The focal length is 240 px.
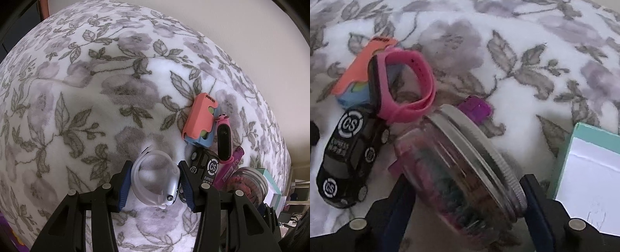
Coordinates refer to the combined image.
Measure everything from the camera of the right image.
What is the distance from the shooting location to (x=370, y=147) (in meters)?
0.146

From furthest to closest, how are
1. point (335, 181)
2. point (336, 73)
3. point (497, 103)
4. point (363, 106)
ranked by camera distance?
point (336, 73) → point (497, 103) → point (363, 106) → point (335, 181)

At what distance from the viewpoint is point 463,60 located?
199 mm

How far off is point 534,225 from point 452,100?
0.117 m

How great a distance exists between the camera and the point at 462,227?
0.089 m

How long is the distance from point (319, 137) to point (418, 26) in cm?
14.2

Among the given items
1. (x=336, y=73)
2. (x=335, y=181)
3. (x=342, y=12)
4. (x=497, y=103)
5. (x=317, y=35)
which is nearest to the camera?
(x=335, y=181)

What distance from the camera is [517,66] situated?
0.638 feet

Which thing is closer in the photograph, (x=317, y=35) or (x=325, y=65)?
(x=325, y=65)

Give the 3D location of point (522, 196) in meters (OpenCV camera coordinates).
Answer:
(0.023, 0.028, 0.091)

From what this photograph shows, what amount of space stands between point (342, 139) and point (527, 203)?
11.3 centimetres

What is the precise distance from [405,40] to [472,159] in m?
0.171

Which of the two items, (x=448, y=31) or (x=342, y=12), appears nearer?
(x=448, y=31)

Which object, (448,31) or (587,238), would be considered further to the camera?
(448,31)

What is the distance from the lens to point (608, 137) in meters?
0.130

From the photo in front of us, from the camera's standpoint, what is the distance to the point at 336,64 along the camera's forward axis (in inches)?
8.06

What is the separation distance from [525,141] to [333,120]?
0.493 ft

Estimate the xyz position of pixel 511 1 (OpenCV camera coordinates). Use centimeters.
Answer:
(5.5, -14.7, 25.0)

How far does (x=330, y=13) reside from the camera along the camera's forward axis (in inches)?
10.16

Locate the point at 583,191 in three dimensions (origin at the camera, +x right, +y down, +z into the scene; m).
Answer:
(0.078, 0.044, 0.138)

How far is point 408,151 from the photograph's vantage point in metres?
0.092

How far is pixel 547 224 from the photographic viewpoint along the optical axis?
7.5 centimetres

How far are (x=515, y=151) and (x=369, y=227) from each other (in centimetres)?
11.0
